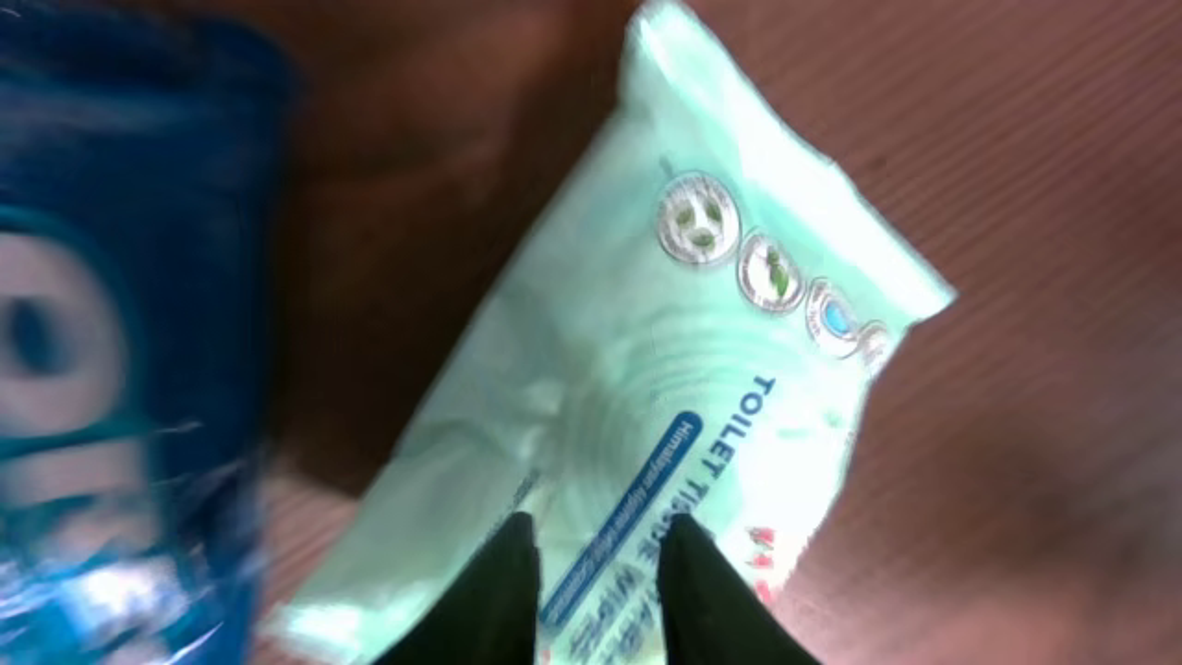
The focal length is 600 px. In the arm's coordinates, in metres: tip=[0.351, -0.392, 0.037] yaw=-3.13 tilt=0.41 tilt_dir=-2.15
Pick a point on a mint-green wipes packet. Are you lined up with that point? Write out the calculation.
Mint-green wipes packet: at (704, 305)
Spot straight below the gripper: (578, 522)
Error right in the image ≈ 0.021 m
Error up in the image ≈ 0.038 m
Image right, in the arm's axes = (cos(yaw), sin(yaw)) = (cos(-3.13), sin(-3.13)) = (-1.000, -0.012)
Image up, in the arm's axes = (-sin(yaw), cos(yaw)) = (0.012, -1.000)
Move = error right × image right + error up × image up = 0.021 × (-1.000, -0.012) + 0.038 × (0.012, -1.000) = (-0.021, -0.038) m
Target = tip + move = (0.351, -0.392) + (-0.021, -0.038) = (0.330, -0.430) m
Length of the move = √((-0.021)² + (-0.038)²) = 0.043 m
Lined up (within 0.02 m)? 0.043 ≥ 0.02, so no
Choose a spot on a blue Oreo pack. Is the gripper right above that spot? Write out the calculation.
Blue Oreo pack: at (137, 529)
Spot straight below the gripper: (578, 522)
Error right in the image ≈ -0.071 m
Error up in the image ≈ 0.001 m
Image right, in the arm's axes = (cos(yaw), sin(yaw)) = (cos(-3.13), sin(-3.13)) = (-1.000, -0.012)
Image up, in the arm's axes = (-sin(yaw), cos(yaw)) = (0.012, -1.000)
Move = error right × image right + error up × image up = -0.071 × (-1.000, -0.012) + 0.001 × (0.012, -1.000) = (0.071, 0.000) m
Target = tip + move = (0.351, -0.392) + (0.071, 0.000) = (0.422, -0.392) m
Length of the move = √(0.071² + 0.000²) = 0.071 m
Lined up (within 0.02 m)? 0.071 ≥ 0.02, so no
